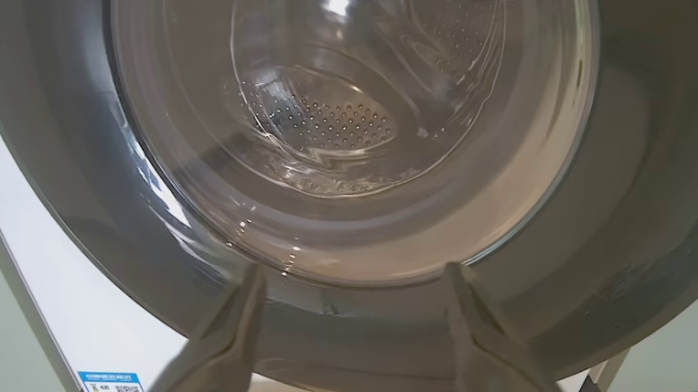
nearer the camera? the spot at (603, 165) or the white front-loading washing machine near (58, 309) The spot at (603, 165).
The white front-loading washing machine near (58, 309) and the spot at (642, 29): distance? 56.3 cm.
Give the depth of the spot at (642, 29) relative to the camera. 28.1 cm.
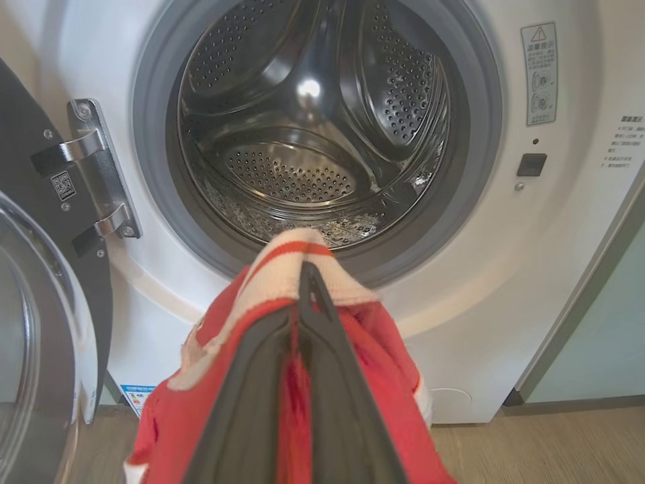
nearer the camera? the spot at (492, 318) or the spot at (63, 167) The spot at (63, 167).
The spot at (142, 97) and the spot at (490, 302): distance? 42.3 cm.
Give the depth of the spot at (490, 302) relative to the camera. 40.3 cm.
